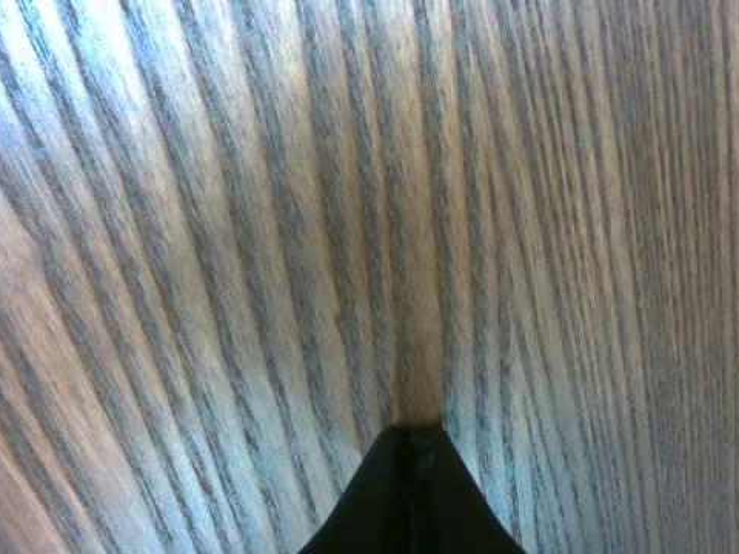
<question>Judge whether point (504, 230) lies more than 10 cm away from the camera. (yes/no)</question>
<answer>no</answer>
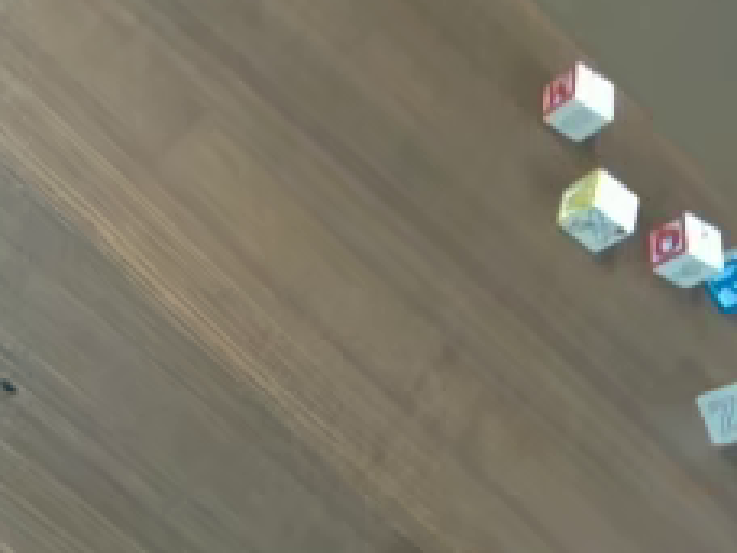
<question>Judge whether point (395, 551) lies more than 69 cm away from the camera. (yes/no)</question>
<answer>no</answer>
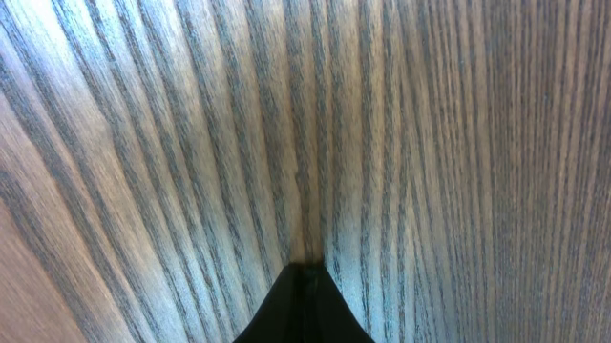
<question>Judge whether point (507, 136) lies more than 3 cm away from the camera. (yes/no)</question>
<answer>yes</answer>
